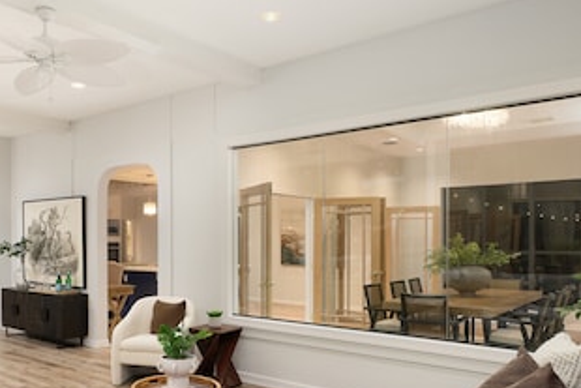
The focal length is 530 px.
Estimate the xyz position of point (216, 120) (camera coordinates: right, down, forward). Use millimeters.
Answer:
(-763, -717, 5348)

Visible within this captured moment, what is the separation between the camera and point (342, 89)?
15.3ft

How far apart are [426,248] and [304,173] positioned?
1.27 meters

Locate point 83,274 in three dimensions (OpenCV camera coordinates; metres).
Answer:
(-2.62, 1.01, 6.34)

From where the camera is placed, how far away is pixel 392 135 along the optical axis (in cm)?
462

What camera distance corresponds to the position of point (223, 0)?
370 centimetres

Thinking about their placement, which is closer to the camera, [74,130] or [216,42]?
[216,42]

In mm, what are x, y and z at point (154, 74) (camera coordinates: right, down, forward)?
(-1294, -1123, 4983)

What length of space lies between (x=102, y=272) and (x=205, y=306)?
184cm

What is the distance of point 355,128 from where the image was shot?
461 centimetres

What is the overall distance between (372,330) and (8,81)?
414cm

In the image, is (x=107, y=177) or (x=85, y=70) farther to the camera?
(x=107, y=177)

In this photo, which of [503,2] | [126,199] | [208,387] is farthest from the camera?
[126,199]

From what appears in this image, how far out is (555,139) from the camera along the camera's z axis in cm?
404

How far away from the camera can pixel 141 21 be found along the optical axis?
3.85 meters

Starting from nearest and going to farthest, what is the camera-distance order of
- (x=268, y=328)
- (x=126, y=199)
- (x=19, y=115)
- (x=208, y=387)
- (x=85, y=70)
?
(x=208, y=387) < (x=85, y=70) < (x=268, y=328) < (x=19, y=115) < (x=126, y=199)

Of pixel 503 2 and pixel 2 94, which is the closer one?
pixel 503 2

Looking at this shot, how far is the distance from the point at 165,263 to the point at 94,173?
64.6 inches

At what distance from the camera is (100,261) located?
20.7 feet

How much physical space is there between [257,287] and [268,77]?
1.97m

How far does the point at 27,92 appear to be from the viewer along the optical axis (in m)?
3.35

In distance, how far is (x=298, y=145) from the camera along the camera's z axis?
5.07 meters

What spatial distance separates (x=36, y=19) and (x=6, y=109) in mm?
2844
